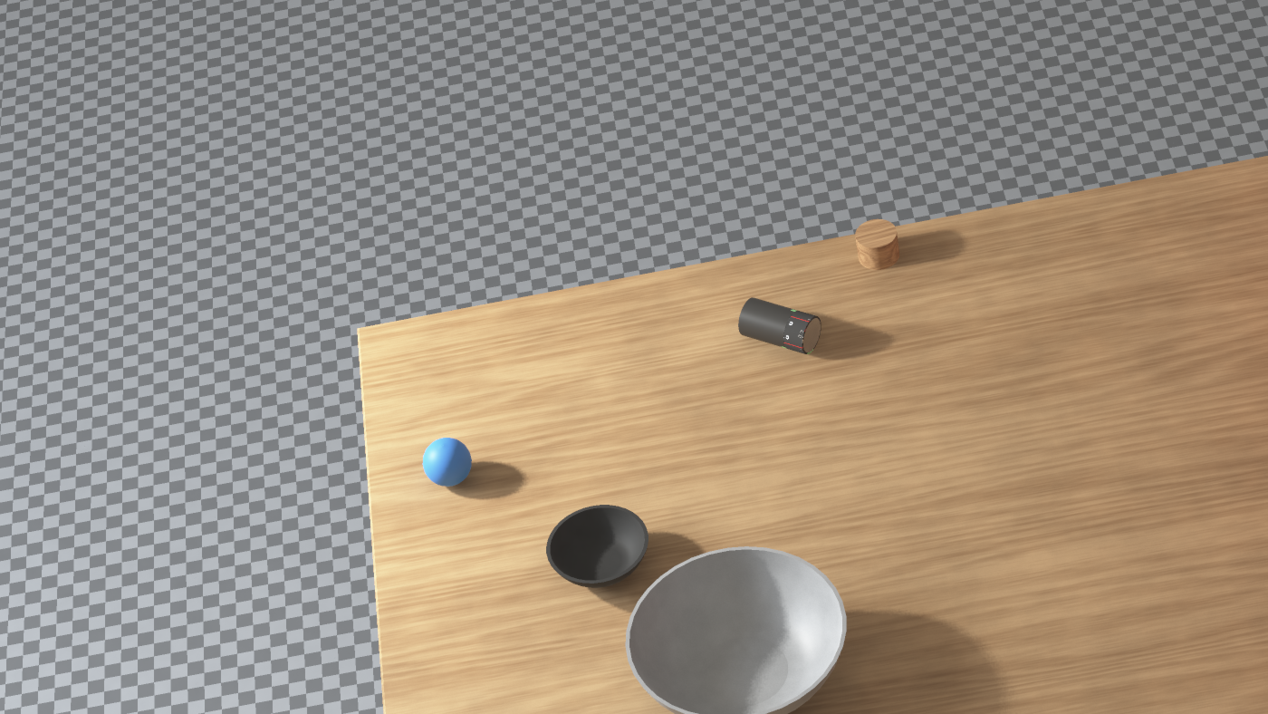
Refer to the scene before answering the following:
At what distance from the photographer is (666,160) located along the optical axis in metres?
4.111

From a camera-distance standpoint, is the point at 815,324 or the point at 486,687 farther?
the point at 815,324

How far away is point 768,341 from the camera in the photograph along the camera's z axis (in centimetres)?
264.8

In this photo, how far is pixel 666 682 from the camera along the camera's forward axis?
240.5 cm

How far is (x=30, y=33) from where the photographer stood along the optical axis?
14.793ft

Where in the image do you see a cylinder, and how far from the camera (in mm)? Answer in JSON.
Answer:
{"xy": [877, 244], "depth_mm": 2690}

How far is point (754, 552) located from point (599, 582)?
126 millimetres

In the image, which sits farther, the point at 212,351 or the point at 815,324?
the point at 212,351

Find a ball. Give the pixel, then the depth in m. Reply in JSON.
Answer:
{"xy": [446, 461], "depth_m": 2.578}

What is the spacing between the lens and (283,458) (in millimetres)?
3841

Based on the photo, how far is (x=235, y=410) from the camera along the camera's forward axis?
3.911 m

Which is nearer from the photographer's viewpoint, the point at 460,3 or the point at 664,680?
the point at 664,680

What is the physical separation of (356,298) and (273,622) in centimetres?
52.5

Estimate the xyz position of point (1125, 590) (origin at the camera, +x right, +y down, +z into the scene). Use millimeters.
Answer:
(373, 177, 2421)

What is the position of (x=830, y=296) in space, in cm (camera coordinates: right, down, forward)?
(16.5, -5.1, 269.2)

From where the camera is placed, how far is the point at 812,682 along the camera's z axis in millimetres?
2383

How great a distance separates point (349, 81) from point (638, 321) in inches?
66.89

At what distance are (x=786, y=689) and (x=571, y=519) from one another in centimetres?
24.1

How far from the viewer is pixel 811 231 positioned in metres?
3.976
